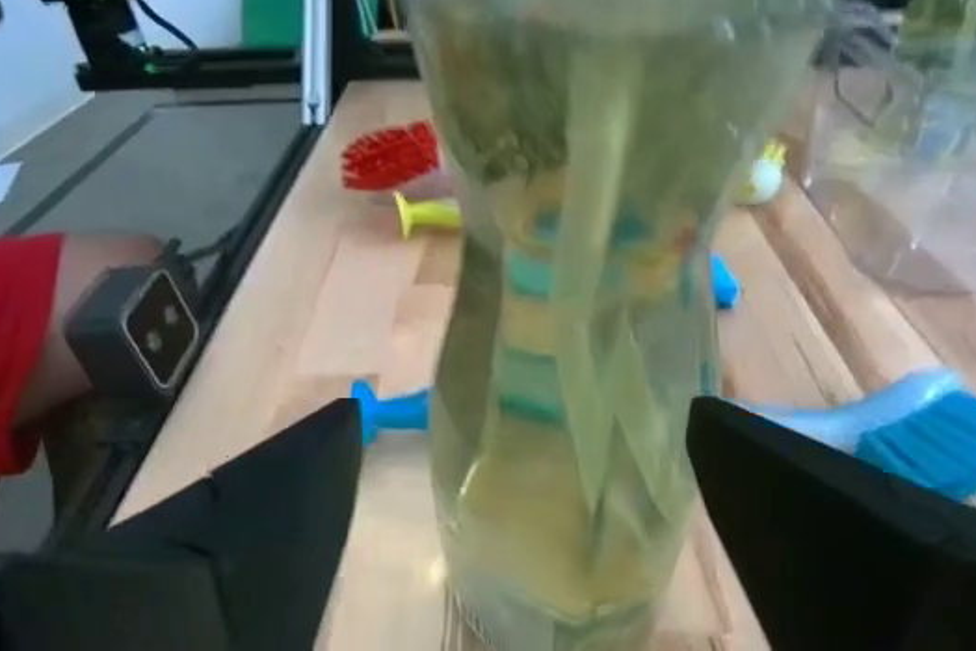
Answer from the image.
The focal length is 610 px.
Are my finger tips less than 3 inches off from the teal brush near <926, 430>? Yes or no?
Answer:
no
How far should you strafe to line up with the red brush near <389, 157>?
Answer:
left 6.8 centimeters
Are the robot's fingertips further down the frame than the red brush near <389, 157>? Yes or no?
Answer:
yes
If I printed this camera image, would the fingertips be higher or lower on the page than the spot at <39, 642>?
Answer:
higher
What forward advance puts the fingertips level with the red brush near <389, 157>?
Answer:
29.6 centimeters
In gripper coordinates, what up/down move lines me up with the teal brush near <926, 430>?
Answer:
down 5.8 centimeters
